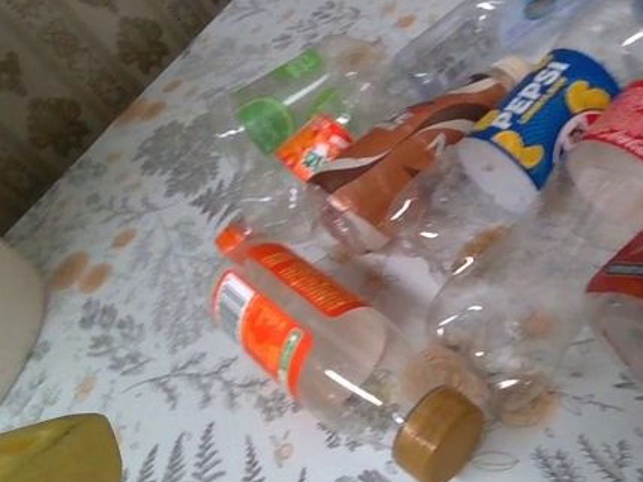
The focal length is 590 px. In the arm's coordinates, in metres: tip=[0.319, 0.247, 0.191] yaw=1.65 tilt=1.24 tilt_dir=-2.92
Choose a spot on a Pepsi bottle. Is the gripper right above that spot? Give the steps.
Pepsi bottle: at (547, 125)
Where the gripper would land: below the picture
Error right in the picture: about 0.035 m
Error up in the picture: about 0.201 m
Picture right, in the arm's axes = (cos(yaw), sin(yaw)) = (cos(1.65), sin(1.65)) = (-0.079, 0.997)
Picture up, in the arm's axes = (-sin(yaw), cos(yaw)) = (-0.997, -0.079)
Move = error right * picture right + error up * picture up = 0.035 * (-0.079, 0.997) + 0.201 * (-0.997, -0.079) = (-0.203, 0.019) m
Goal = tip + move = (0.319, 0.247) + (-0.203, 0.019) = (0.116, 0.266) m
Length of the move = sqrt((-0.203)^2 + 0.019^2) = 0.204 m
Lined up (within 0.02 m)? 0.204 >= 0.02, so no
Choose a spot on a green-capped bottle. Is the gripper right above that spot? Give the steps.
Green-capped bottle: at (269, 117)
Where the gripper would land: below the picture
Error right in the picture: about -0.146 m
Error up in the picture: about 0.304 m
Picture right, in the arm's axes = (cos(yaw), sin(yaw)) = (cos(1.65), sin(1.65)) = (-0.079, 0.997)
Picture up, in the arm's axes = (-sin(yaw), cos(yaw)) = (-0.997, -0.079)
Move = error right * picture right + error up * picture up = -0.146 * (-0.079, 0.997) + 0.304 * (-0.997, -0.079) = (-0.292, -0.170) m
Goal = tip + move = (0.319, 0.247) + (-0.292, -0.170) = (0.027, 0.077) m
Length of the move = sqrt((-0.292)^2 + (-0.170)^2) = 0.338 m
Lined up (within 0.02 m)? 0.338 >= 0.02, so no
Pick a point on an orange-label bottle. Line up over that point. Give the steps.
Orange-label bottle: at (329, 341)
Where the gripper would land: below the picture
Error right in the picture: about -0.085 m
Error up in the picture: about 0.107 m
Picture right, in the arm's axes = (cos(yaw), sin(yaw)) = (cos(1.65), sin(1.65)) = (-0.079, 0.997)
Picture up, in the arm's axes = (-sin(yaw), cos(yaw)) = (-0.997, -0.079)
Move = error right * picture right + error up * picture up = -0.085 * (-0.079, 0.997) + 0.107 * (-0.997, -0.079) = (-0.100, -0.093) m
Goal = tip + move = (0.319, 0.247) + (-0.100, -0.093) = (0.219, 0.154) m
Length of the move = sqrt((-0.100)^2 + (-0.093)^2) = 0.137 m
Lined up already (within 0.02 m)? 0.137 >= 0.02, so no
